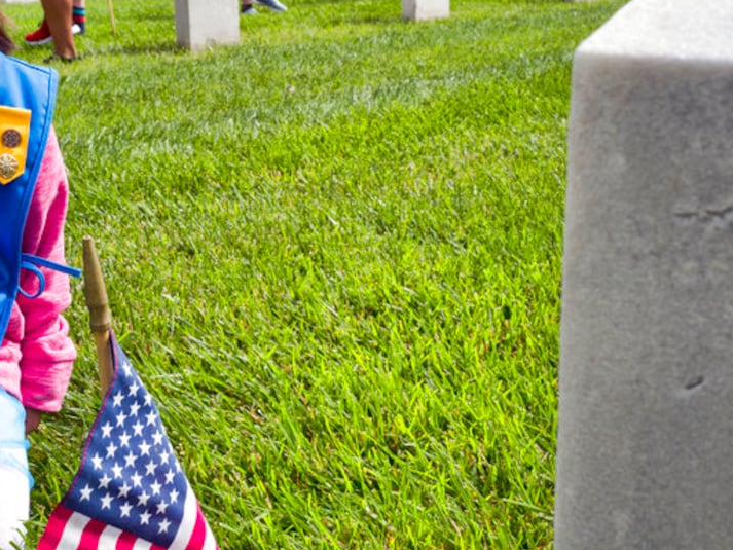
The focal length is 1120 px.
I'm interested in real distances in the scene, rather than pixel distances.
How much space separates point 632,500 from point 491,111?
4.12 metres

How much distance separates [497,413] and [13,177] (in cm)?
101

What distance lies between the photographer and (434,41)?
730 cm

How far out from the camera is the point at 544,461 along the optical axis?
204 cm

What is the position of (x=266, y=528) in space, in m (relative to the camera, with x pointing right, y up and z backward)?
(-0.17, -0.42, -1.86)

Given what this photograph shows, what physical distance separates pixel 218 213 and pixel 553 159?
125 centimetres

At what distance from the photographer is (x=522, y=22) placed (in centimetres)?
832

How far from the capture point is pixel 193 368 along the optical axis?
2491 millimetres

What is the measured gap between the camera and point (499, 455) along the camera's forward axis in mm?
2083

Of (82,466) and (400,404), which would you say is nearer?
(82,466)

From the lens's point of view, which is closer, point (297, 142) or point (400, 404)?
point (400, 404)

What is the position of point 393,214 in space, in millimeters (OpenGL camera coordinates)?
(82, 188, -3472)

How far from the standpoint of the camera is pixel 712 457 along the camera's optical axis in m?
0.86

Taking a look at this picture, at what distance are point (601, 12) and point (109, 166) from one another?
19.3 ft

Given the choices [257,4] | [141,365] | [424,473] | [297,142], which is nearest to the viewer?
[424,473]

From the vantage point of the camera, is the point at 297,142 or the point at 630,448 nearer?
the point at 630,448

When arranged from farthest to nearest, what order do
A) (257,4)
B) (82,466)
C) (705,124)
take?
(257,4) → (82,466) → (705,124)

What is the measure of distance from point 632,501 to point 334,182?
302 cm

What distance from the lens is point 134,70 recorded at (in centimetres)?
644

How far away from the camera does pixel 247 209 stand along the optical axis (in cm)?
360

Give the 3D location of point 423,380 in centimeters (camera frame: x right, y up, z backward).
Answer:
(12, -23, -241)

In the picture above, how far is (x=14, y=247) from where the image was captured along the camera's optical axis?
203cm

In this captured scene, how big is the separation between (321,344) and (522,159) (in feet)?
5.69
